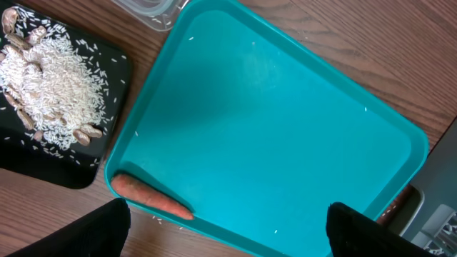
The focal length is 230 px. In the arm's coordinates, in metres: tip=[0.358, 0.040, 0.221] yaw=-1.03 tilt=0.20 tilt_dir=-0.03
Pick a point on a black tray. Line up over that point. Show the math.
Black tray: pixel (26, 160)
Going straight down, the gripper lands at: (210, 106)
Offset right in the image ≈ -0.243 m
Offset up in the image ≈ -0.066 m
Image right, in the arm's axes = (cos(yaw), sin(yaw)) = (cos(-1.03), sin(-1.03)) = (0.515, -0.857)
Image up, in the arm's axes = (-sin(yaw), cos(yaw)) = (0.857, 0.515)
Move = offset right · image right + offset up · image up = -0.243 · (0.515, -0.857) + (-0.066) · (0.857, 0.515) = (-0.182, 0.174) m
Target = tip + move = (0.358, 0.040) + (-0.182, 0.174) = (0.176, 0.214) m
Distance to move = √((-0.182)² + 0.174²) = 0.252 m
Lined up before the move (within 0.02 m)? 0.252 ≥ 0.02, so no
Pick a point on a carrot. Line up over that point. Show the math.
Carrot: pixel (132, 189)
Going straight down, the gripper lands at: (210, 106)
Offset right in the image ≈ -0.106 m
Offset up in the image ≈ -0.105 m
Image right, in the arm's axes = (cos(yaw), sin(yaw)) = (cos(-1.03), sin(-1.03)) = (0.515, -0.857)
Image up, in the arm's axes = (-sin(yaw), cos(yaw)) = (0.857, 0.515)
Move = offset right · image right + offset up · image up = -0.106 · (0.515, -0.857) + (-0.105) · (0.857, 0.515) = (-0.145, 0.037) m
Target = tip + move = (0.358, 0.040) + (-0.145, 0.037) = (0.213, 0.077) m
Distance to move = √((-0.145)² + 0.037²) = 0.150 m
Lined up before the move (within 0.02 m)? 0.150 ≥ 0.02, so no
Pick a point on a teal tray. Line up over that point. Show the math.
Teal tray: pixel (267, 142)
Going straight down, the gripper lands at: (210, 106)
Offset right in the image ≈ 0.080 m
Offset up in the image ≈ -0.053 m
Image right, in the arm's axes = (cos(yaw), sin(yaw)) = (cos(-1.03), sin(-1.03)) = (0.515, -0.857)
Image up, in the arm's axes = (-sin(yaw), cos(yaw)) = (0.857, 0.515)
Move = offset right · image right + offset up · image up = 0.080 · (0.515, -0.857) + (-0.053) · (0.857, 0.515) = (-0.004, -0.096) m
Target = tip + move = (0.358, 0.040) + (-0.004, -0.096) = (0.354, -0.056) m
Distance to move = √((-0.004)² + (-0.096)²) = 0.096 m
Lined up before the move (within 0.02 m)? 0.096 ≥ 0.02, so no
